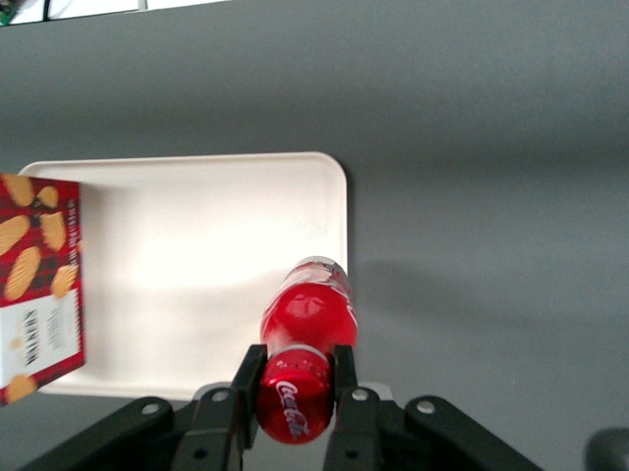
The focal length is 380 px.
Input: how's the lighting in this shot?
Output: fairly dim, with a soft glare
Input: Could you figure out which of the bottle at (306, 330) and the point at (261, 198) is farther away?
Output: point at (261, 198)
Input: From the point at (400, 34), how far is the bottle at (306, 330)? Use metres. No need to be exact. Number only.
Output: 0.34
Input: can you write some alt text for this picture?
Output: a black gripper holds a red coca-cola bottle by a pale tray, with a red snack box at the left edge.
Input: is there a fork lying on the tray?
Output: no, there's no fork on the tray.
